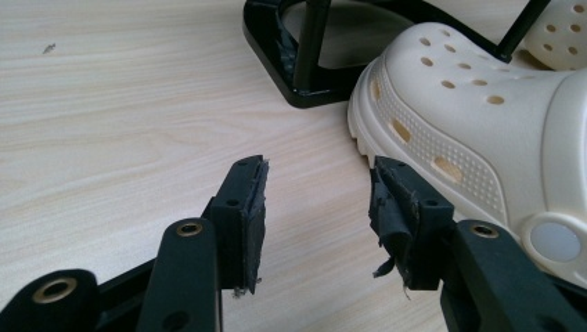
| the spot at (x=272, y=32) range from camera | 290 mm. |
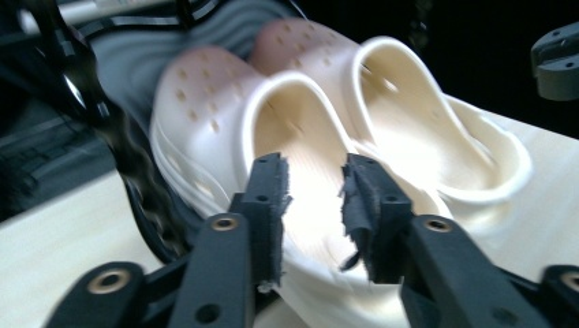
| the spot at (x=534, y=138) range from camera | 436 mm. |
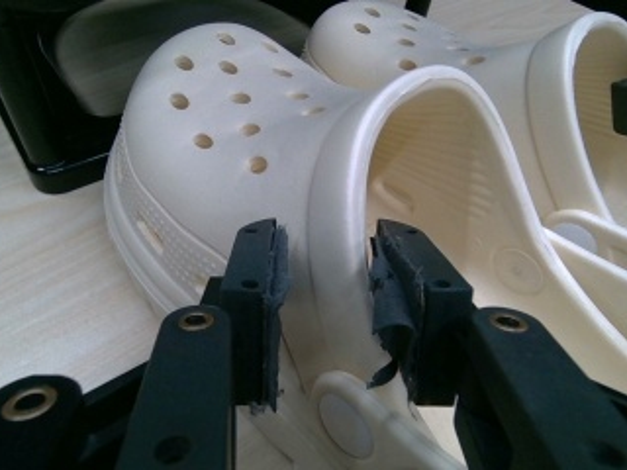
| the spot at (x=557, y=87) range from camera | 141 mm. |
